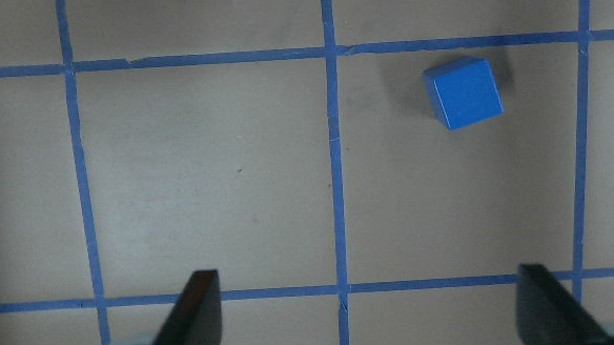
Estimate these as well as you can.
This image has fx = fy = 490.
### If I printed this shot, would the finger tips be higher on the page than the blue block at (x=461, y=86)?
No.

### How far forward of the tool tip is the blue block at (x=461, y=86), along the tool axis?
About 10.1in.

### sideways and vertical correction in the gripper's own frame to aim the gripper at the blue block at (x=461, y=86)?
Move 3.8in to the right and 1.7in up.

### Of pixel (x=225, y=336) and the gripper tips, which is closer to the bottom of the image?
Pixel (x=225, y=336) is nearer the bottom of the image than the gripper tips.

